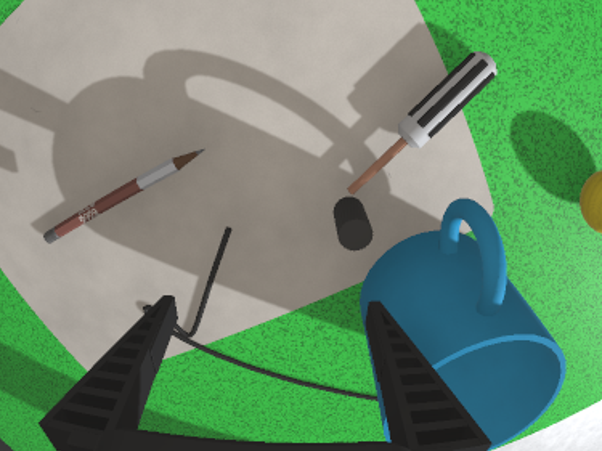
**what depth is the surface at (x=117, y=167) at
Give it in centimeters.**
20.0 centimeters

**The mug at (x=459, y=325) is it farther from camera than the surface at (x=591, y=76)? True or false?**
false

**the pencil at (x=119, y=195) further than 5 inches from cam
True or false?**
true

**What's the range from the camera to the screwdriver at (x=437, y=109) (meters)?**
0.171 meters

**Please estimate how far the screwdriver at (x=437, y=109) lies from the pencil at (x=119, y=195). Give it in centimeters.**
17.1 centimeters

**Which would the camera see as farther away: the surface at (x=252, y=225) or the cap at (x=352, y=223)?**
the surface at (x=252, y=225)

